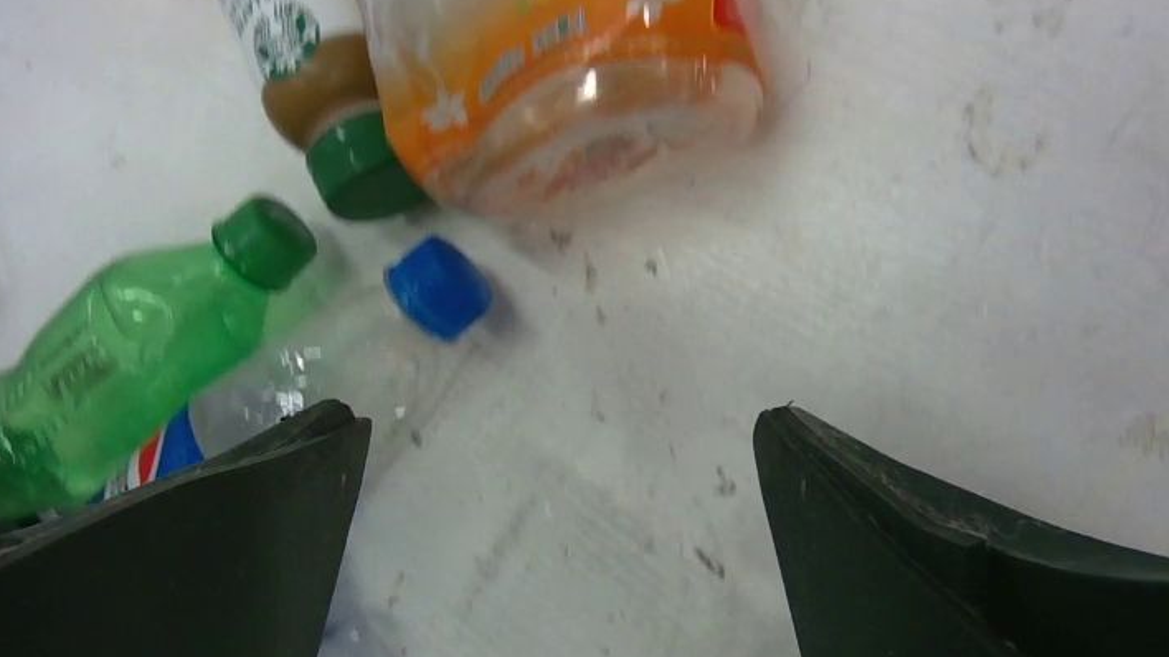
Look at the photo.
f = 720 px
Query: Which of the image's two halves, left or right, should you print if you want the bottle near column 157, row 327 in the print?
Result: left
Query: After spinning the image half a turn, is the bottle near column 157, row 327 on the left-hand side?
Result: no
